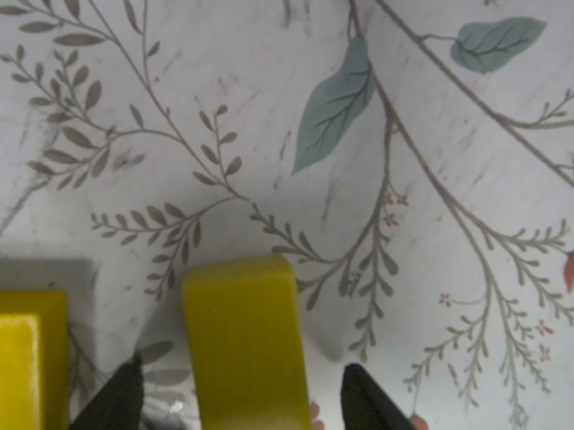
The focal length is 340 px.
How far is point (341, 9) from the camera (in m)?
0.096
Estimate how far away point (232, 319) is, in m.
0.084
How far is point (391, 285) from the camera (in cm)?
10.4
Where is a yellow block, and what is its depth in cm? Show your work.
Location: (237, 297)
Endpoints: (196, 384), (304, 372)
Size in pixels = sqrt((304 - 196)**2 + (384 - 372)**2) = 109 px
Real size ~ 2.7 cm
Depth = focal length * real size / size in pixels = 340 * 2.7 / 109 = 8.4 cm
